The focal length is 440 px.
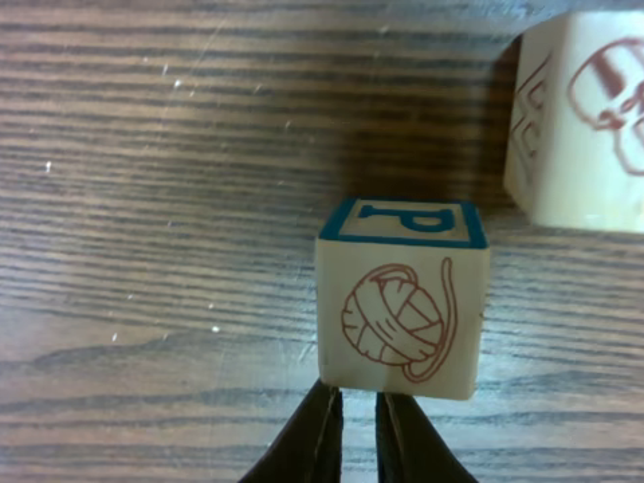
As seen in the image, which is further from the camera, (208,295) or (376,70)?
(208,295)

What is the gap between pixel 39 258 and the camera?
0.127 metres

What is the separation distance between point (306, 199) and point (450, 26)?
0.157 feet

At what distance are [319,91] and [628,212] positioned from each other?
0.063 m

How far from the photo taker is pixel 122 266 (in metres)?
0.122

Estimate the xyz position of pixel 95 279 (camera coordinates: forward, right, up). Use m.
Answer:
(0.125, -0.062, -0.011)

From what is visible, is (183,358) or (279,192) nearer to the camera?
(279,192)

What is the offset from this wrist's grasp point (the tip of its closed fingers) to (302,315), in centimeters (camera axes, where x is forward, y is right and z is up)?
(2.0, -1.2, 1.5)

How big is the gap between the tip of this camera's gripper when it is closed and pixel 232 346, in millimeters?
43

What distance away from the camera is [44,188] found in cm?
11.8

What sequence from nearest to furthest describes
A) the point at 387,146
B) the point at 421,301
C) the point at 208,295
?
the point at 421,301 → the point at 387,146 → the point at 208,295

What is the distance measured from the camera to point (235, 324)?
0.121 metres

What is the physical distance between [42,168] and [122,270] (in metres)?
0.032

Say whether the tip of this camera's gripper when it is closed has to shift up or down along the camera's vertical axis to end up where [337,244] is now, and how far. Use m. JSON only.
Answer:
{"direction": "up", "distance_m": 0.034}

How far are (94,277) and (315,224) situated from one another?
0.066m

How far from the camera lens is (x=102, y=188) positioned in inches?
4.51

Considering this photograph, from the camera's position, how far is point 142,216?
0.115 metres

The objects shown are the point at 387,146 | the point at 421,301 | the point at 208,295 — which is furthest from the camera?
the point at 208,295

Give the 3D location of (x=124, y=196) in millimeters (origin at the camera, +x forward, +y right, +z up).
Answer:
(114, -50, 11)

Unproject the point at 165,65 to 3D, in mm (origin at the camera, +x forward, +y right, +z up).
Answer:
(100, -35, 39)

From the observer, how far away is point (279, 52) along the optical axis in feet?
0.305

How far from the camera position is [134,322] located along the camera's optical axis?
0.419ft

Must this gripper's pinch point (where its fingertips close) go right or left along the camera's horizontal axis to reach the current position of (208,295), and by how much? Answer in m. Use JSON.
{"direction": "left", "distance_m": 0.038}

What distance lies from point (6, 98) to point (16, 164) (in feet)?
0.053

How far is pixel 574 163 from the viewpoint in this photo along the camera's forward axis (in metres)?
0.059

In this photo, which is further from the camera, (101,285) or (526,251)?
(101,285)

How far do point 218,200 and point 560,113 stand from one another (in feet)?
0.255
